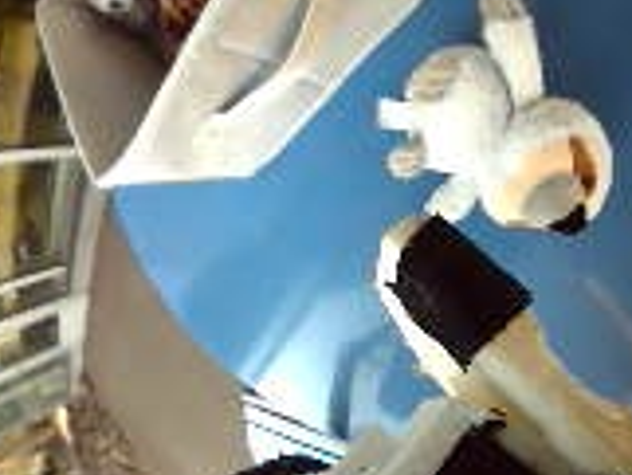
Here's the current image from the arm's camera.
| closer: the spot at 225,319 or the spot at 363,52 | the spot at 363,52 |
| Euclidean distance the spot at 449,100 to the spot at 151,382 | 2.648 m |
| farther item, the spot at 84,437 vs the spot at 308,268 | the spot at 84,437 |
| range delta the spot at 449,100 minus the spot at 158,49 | -0.163 m |
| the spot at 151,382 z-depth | 2.032 m |
